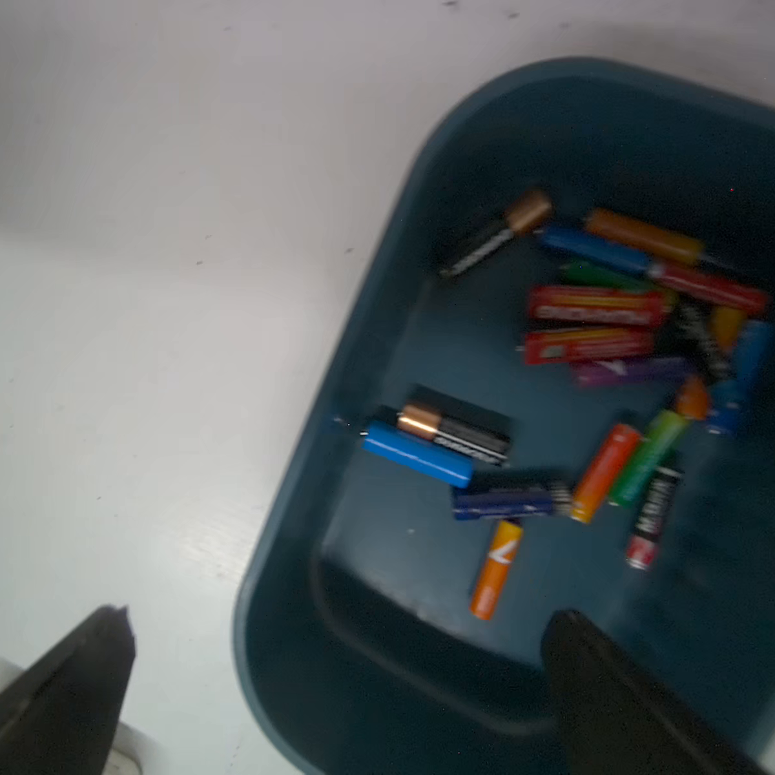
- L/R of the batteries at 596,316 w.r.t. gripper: right
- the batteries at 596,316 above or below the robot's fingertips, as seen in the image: above
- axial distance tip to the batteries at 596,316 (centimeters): 11.0
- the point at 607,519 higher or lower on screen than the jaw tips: higher
